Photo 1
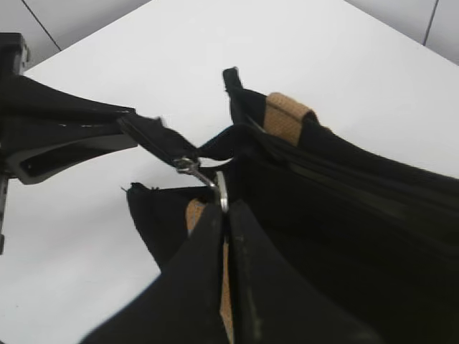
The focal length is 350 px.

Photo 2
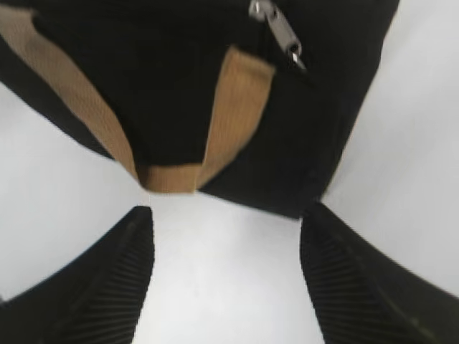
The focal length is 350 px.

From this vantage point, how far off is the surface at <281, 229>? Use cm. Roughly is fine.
27 centimeters

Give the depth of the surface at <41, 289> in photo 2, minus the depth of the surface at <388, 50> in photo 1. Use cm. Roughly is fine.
-41 centimeters

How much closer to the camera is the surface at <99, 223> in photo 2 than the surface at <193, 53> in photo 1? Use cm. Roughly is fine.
23 centimeters

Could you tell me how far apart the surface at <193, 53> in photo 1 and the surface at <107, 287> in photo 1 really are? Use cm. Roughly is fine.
34 centimeters

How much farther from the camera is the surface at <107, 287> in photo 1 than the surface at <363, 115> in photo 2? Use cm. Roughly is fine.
7 centimeters

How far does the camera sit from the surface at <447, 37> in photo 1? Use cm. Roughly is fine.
46 centimeters

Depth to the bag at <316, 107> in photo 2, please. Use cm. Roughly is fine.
26 centimeters

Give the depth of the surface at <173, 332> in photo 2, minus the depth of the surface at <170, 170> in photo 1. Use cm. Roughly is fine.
-13 centimeters

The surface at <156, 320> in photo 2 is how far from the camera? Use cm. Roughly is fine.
27 centimeters

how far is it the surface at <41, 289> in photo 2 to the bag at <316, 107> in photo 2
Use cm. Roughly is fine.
22 centimeters

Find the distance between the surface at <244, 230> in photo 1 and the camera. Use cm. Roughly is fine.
10 centimeters

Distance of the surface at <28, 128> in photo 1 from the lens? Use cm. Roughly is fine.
20 centimeters

